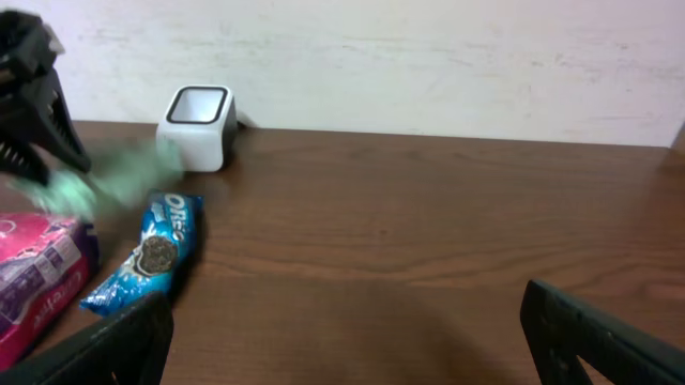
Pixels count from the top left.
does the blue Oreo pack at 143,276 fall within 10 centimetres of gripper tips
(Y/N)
N
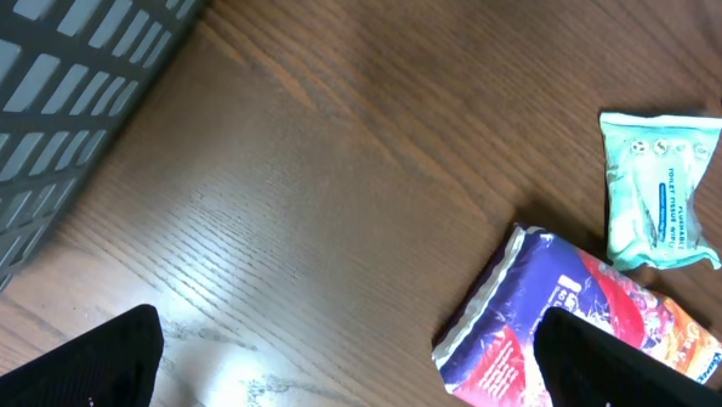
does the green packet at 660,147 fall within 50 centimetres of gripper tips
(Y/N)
Y
